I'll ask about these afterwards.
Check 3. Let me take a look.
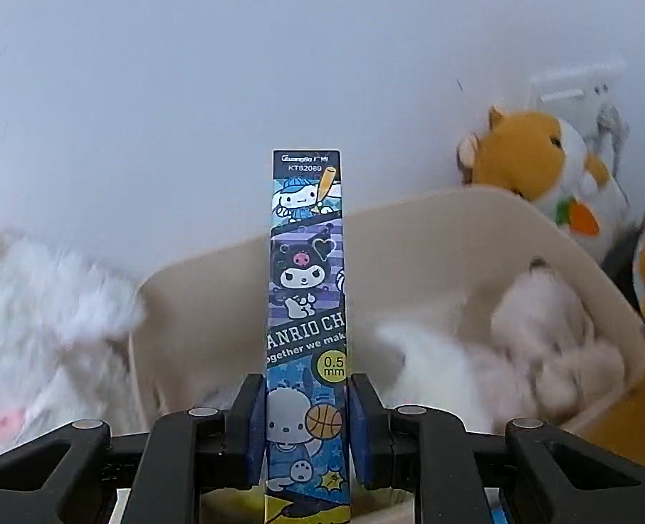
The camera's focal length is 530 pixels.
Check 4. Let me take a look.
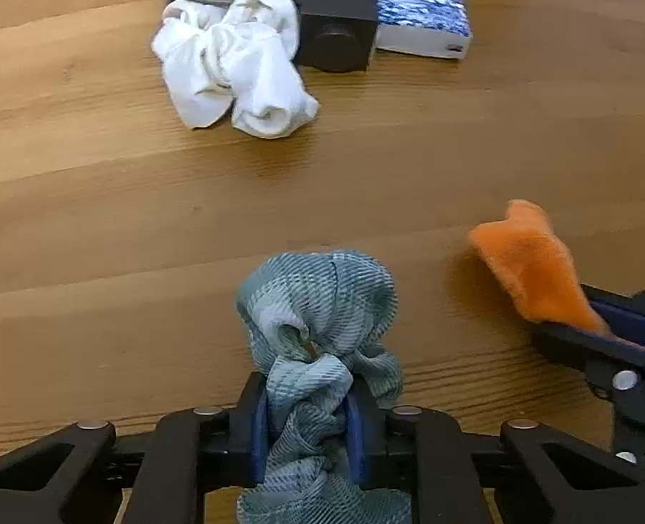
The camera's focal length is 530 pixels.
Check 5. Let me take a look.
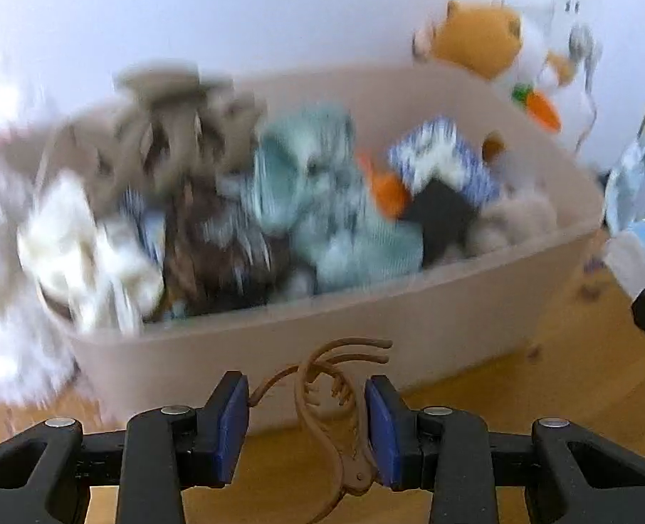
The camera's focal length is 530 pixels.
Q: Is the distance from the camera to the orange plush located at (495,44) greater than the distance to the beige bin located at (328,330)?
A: yep
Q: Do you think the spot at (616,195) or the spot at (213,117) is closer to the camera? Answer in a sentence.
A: The spot at (213,117) is the nearer one.
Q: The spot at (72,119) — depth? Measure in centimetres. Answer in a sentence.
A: The depth is 32.2 centimeters.
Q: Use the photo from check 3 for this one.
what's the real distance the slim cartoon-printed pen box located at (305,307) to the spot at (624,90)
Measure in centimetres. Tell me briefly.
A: 51.8 centimeters or so.
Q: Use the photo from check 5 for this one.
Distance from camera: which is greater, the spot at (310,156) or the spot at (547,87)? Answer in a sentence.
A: The more distant is the spot at (547,87).
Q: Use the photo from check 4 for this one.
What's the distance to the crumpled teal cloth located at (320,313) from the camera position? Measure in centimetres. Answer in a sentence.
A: I'd estimate 12.9 centimeters.
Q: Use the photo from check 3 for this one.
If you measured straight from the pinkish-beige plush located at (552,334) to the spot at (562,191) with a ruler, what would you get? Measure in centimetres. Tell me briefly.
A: ~14.0 centimeters
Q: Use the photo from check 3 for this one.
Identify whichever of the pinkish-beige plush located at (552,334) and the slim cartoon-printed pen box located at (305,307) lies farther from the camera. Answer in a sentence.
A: The pinkish-beige plush is the more distant one.
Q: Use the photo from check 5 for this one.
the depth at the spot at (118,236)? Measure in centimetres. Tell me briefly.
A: Estimated at 21.1 centimeters.
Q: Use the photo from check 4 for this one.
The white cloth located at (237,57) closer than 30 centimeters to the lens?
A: yep
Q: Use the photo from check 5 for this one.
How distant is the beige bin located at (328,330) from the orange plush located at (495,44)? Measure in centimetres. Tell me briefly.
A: Just about 29.5 centimeters.
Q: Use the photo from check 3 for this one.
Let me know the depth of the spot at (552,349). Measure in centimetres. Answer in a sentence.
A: Its depth is about 32.3 centimeters.
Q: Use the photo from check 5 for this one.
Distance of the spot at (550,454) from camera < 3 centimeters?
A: nope
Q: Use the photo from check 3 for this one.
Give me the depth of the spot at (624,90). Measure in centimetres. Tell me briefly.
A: Looks like 48.8 centimeters.
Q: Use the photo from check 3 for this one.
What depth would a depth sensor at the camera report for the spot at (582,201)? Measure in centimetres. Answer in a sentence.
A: The spot at (582,201) sits about 41.8 centimeters away.
